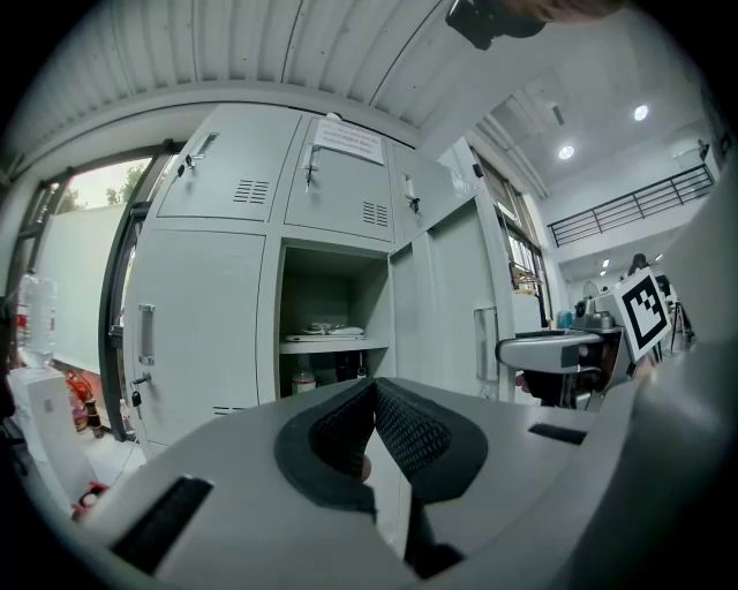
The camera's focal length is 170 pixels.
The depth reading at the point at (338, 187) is 15 inches.
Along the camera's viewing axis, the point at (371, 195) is 16 inches out.
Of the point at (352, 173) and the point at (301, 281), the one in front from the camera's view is the point at (352, 173).
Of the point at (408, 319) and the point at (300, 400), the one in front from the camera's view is the point at (300, 400).
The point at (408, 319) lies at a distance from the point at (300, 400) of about 12 inches.
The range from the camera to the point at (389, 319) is 16 inches.
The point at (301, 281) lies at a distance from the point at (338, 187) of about 15 inches.
